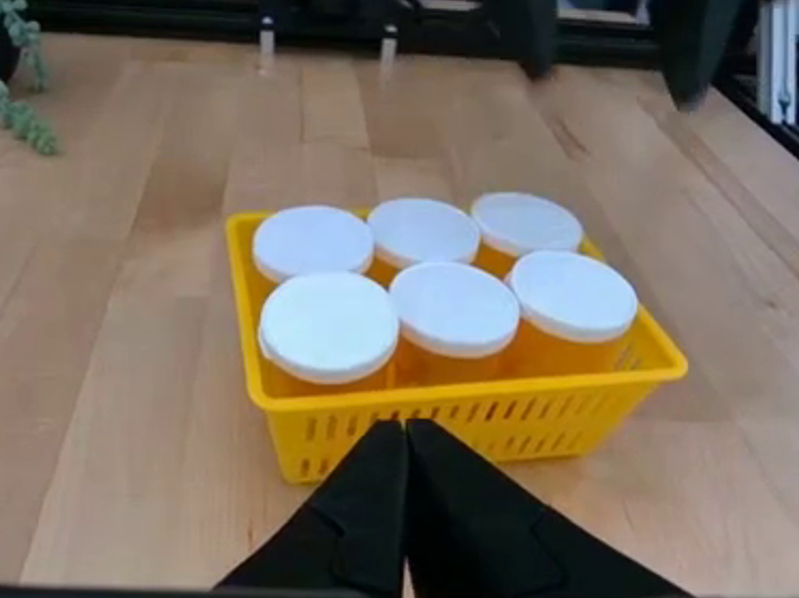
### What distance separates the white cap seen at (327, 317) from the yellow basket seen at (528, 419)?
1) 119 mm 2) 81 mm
2

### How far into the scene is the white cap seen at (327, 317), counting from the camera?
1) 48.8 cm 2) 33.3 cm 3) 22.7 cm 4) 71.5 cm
3

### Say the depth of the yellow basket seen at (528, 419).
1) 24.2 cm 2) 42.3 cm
1

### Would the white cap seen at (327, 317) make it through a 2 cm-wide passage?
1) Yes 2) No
2

